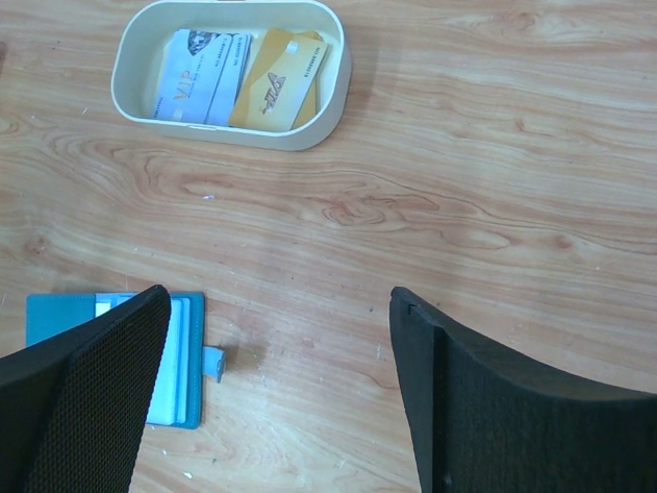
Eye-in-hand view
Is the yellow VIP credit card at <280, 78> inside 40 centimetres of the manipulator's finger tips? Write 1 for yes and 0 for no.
1
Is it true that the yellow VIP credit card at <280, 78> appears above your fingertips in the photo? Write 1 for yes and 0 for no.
1
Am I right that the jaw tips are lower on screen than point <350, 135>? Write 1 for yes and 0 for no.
1
